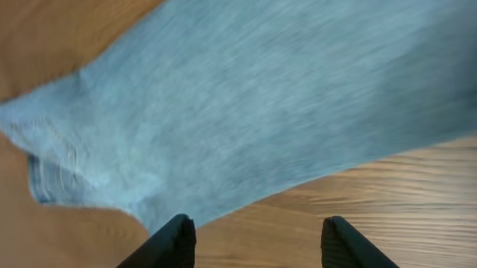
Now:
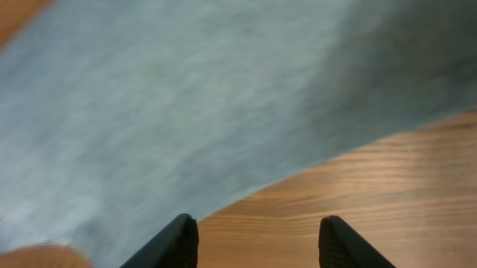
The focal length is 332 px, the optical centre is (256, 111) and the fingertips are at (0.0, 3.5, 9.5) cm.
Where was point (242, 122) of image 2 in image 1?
[287, 124]
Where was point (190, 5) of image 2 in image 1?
[256, 24]
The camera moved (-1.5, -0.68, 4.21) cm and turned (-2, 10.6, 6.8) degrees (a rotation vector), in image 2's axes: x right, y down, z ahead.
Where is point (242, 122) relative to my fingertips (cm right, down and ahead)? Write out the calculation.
In image 1: (287, 124)
Lens distortion: small
Corrected for the turn = (287, 124) rotated by (2, -10.6, -6.8) degrees = (226, 112)
Shift in x = 226 - 242 = -16 px
Pixels from centre = 226 - 256 = -30 px
Depth = (focal length · move right - pixels from centre · move ahead) / shift = (332 · (-1.5) - (-30) · 4.21) / (-16) = (-498 - (-126.3)) / (-16) = -371.7 / (-16) = 23.2 cm
Right of the camera = (x - centre x) · depth / focal length = (242 - 256) · 23.2 / 332 = -1.0 cm
Down from the camera = (y - centre y) · depth / focal length = (122 - 111) · 23.2 / 332 = 0.8 cm
Offset = (right, down, depth) - fingertips = (-1.0, 0.8, 23.2) - (0.0, 3.5, 9.5) = (-1.0, -2.7, 13.7) cm
Between the fingers? no
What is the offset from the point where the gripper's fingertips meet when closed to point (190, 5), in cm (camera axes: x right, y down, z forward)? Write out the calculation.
In image 1: (256, 24)
Lens distortion: small
Corrected for the turn = (256, 24) rotated by (2, -10.6, -6.8) degrees = (182, 14)
Shift in y = 14 - 5 = 9 px, too small to triangulate
Estimated depth ≈ 21.5 cm
Right of the camera = (x - centre x) · depth / focal length = (190 - 256) · 21.5 / 332 = -4.3 cm
Down from the camera = (y - centre y) · depth / focal length = (5 - 111) · 21.5 / 332 = -6.9 cm
Offset = (right, down, depth) - fingertips = (-4.3, -6.9, 21.5) - (0.0, 3.5, 9.5) = (-4.3, -10.4, 12.0) cm
Between the fingers? no
